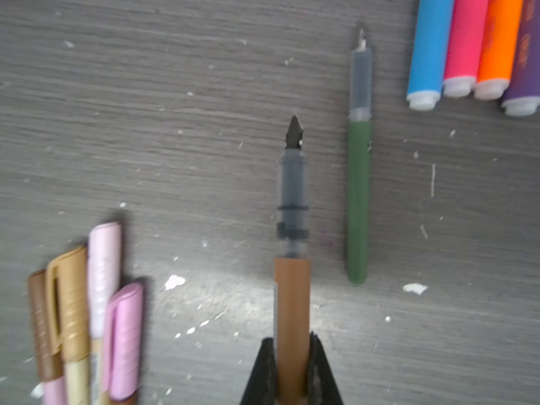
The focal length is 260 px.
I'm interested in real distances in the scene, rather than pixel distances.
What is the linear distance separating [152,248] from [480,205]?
0.183 metres

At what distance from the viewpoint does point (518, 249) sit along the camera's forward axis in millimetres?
133

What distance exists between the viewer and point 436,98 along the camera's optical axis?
4.70 inches

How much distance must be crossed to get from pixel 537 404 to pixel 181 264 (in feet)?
0.718

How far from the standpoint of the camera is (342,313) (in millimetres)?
145

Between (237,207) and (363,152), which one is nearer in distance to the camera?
(363,152)

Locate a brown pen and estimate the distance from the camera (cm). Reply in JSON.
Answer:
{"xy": [292, 289], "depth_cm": 7.8}

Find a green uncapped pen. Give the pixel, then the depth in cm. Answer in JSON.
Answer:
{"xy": [358, 192], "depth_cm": 12.8}

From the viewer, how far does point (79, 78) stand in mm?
148

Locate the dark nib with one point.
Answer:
(294, 131)

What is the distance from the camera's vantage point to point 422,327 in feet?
0.465

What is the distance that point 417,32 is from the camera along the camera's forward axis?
122mm

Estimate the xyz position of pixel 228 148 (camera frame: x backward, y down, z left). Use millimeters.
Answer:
(-144, -27, 22)

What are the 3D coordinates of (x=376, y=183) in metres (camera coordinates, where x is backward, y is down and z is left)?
(-0.137, -0.009, -0.058)

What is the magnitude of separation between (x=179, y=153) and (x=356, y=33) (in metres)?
0.110

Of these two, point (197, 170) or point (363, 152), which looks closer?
point (363, 152)

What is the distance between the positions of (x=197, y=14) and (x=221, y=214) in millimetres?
99

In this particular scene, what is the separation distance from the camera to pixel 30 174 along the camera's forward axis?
156 millimetres

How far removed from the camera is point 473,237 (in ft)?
0.442
